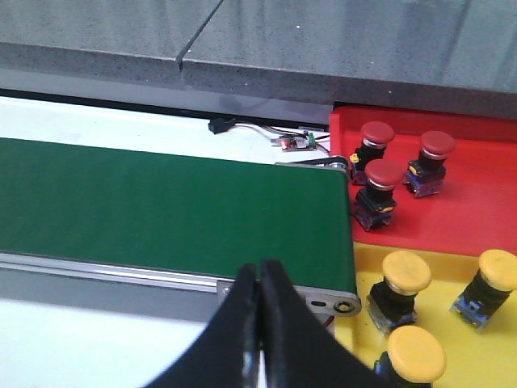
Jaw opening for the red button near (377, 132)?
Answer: 3.5 centimeters
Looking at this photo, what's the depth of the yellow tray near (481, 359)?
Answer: 34.1 centimeters
